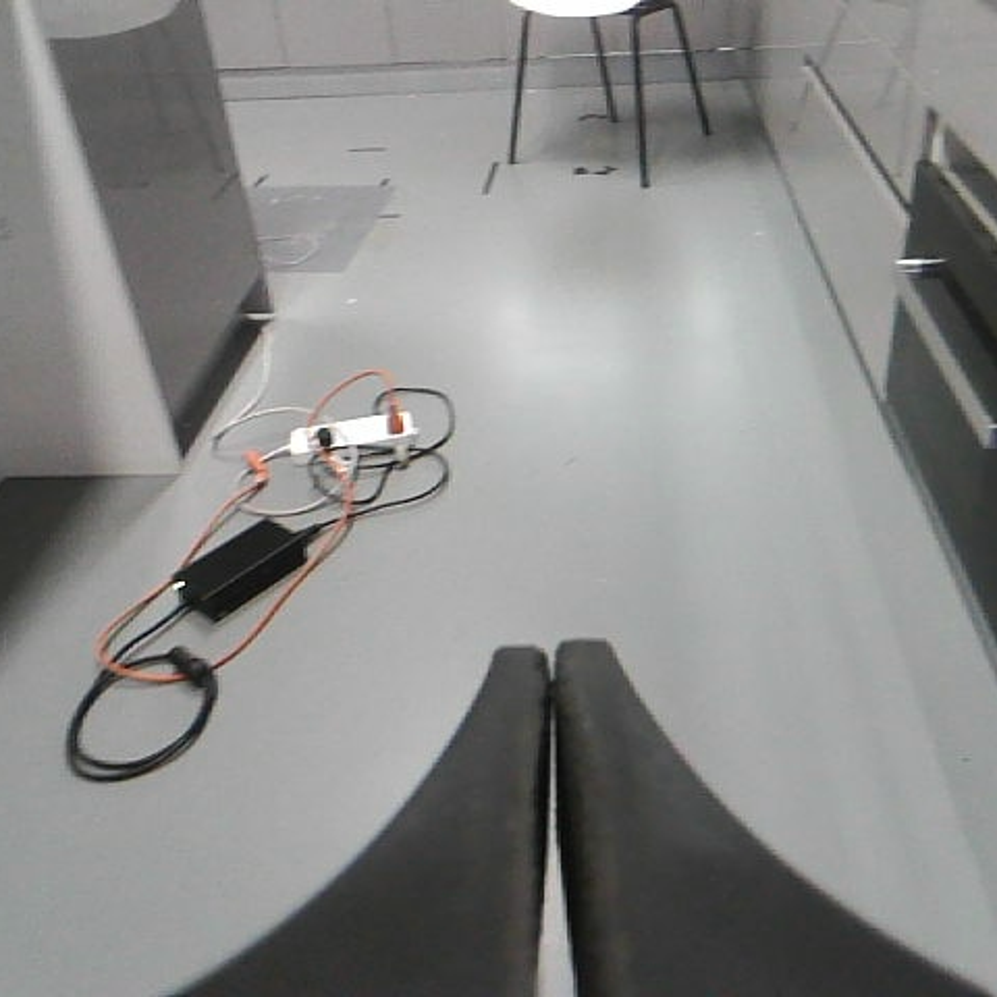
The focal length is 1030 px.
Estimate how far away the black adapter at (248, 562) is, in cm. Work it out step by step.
True size ≈ 18.5 cm
Edge pixels: (186, 604), (295, 532)
Apparent size = √((295 - 186)² + (604 - 532)²) = 131 px
Depth = focal length · true size / apparent size = 1030 · 18.5 / 131 = 145.5 cm
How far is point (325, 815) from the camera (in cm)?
118.5
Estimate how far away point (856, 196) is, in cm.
189.5
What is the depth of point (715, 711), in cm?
129.0
